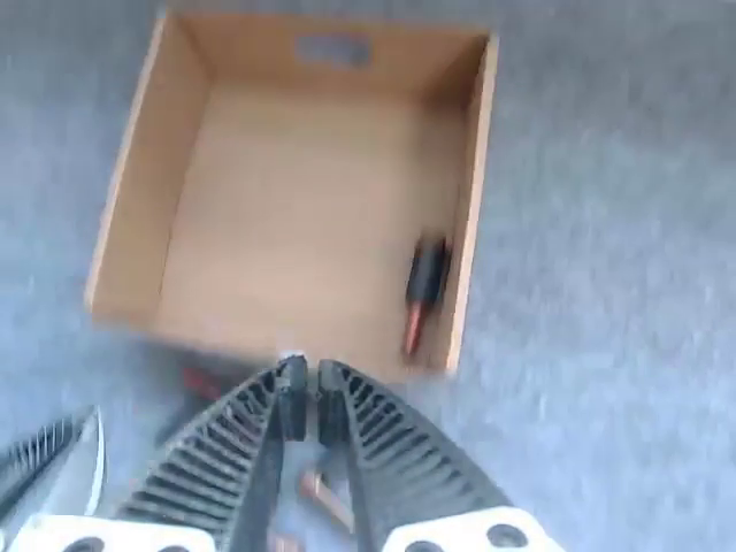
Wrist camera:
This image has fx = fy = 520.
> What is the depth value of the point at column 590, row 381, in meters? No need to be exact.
Close to 0.30 meters.
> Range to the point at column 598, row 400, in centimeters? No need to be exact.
The point at column 598, row 400 sits about 29 centimeters away.
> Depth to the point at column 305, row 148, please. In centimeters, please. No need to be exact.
That's 34 centimeters.
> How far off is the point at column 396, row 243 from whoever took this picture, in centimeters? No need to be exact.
About 32 centimeters from the camera.
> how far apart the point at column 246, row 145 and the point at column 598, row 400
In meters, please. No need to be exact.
Looks like 0.27 meters.
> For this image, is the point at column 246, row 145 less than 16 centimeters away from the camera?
No
